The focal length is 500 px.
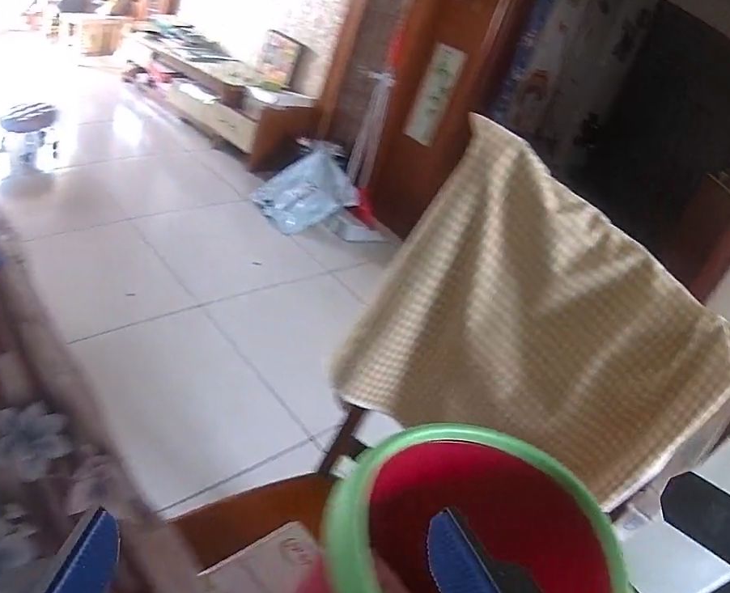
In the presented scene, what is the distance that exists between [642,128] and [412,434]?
3.74m

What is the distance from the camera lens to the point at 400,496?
39.3 cm

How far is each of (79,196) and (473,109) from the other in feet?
5.71

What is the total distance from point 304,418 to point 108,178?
1.54 metres

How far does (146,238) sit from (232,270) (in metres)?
0.38

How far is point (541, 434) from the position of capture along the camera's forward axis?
52.8cm

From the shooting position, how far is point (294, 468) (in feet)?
3.97

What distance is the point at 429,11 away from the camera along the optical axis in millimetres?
1959

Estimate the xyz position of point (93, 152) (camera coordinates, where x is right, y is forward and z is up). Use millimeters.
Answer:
(-1350, 2238, 809)

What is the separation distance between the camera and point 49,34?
3.54 metres

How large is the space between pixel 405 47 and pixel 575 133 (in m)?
1.62

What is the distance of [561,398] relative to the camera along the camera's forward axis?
515 mm

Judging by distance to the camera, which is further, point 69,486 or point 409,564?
point 409,564

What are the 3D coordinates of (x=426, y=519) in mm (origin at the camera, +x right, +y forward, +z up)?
(61, 415, -197)

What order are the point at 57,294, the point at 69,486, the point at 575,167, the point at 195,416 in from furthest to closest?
the point at 575,167 → the point at 57,294 → the point at 195,416 → the point at 69,486

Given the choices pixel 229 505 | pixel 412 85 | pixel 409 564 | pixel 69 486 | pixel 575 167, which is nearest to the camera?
pixel 69 486

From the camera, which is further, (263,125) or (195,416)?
(263,125)

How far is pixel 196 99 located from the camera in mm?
2643

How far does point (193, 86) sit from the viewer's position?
2701 mm

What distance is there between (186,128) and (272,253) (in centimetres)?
138.2

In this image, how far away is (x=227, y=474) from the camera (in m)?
1.12

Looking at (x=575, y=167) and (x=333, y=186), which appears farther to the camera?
(x=575, y=167)

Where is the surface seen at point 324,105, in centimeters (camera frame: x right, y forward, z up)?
(-17.3, 247.7, 100.7)
